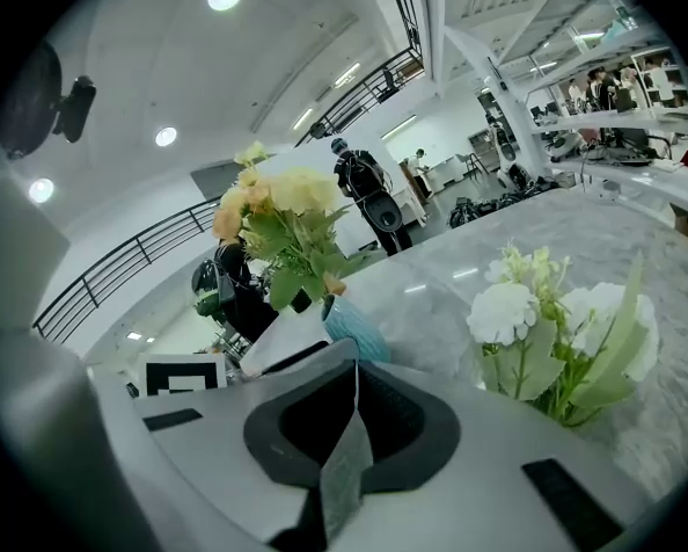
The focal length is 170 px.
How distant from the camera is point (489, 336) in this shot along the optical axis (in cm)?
8.2

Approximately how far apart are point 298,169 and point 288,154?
4.27 metres

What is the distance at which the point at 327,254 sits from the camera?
0.602ft

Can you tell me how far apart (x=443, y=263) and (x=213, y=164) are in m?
7.32

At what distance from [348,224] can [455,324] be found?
386.2cm

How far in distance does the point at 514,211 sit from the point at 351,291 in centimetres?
49.1

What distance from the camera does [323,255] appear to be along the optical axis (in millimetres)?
182

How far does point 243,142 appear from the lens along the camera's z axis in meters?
5.29

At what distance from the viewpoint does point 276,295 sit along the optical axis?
0.16m

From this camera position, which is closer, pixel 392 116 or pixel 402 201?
pixel 402 201

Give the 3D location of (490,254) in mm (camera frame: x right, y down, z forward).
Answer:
(265, -40, 257)

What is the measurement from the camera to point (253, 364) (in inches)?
21.33

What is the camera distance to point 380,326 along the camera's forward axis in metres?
0.31

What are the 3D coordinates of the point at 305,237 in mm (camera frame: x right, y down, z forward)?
(-40, -40, 177)

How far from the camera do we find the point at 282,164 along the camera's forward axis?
353.7 cm

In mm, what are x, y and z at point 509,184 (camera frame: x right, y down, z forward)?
(2036, -1154, 1501)

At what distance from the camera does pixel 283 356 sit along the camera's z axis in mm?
455

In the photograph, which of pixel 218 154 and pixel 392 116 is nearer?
pixel 392 116

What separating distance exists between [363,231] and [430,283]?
3683 mm

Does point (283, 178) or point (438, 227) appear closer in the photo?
point (283, 178)

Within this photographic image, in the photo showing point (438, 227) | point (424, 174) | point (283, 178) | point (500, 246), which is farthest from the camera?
point (424, 174)

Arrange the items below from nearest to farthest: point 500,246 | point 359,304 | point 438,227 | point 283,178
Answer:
1. point 283,178
2. point 500,246
3. point 359,304
4. point 438,227

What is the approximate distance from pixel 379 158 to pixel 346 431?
3674mm
